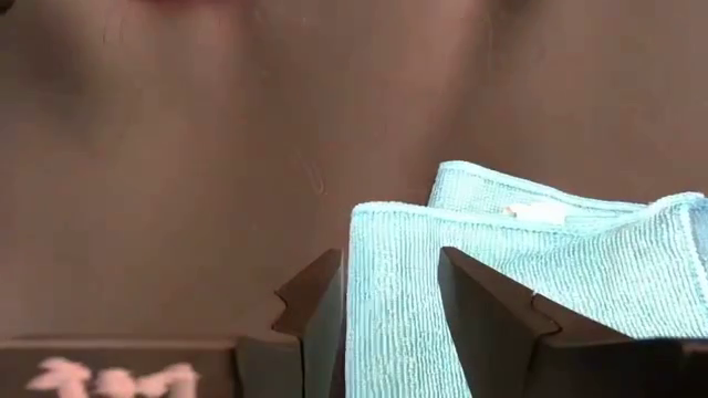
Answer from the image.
Q: Does aligning the hand with the teal towel at pixel (x=553, y=287) involve moving right?
A) No
B) Yes
A: B
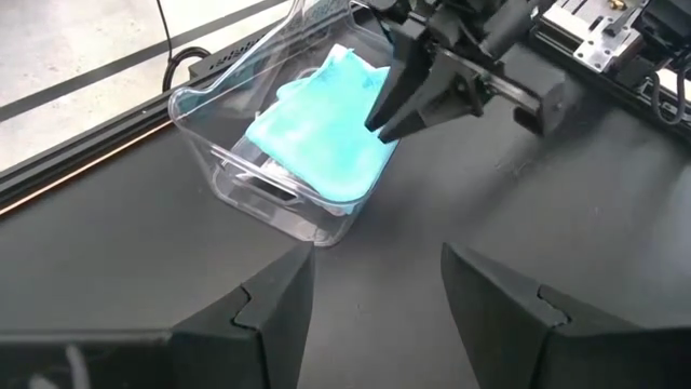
Q: Does aligning the hand with the folded teal microfiber towel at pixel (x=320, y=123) involve moving right?
A) No
B) Yes
A: A
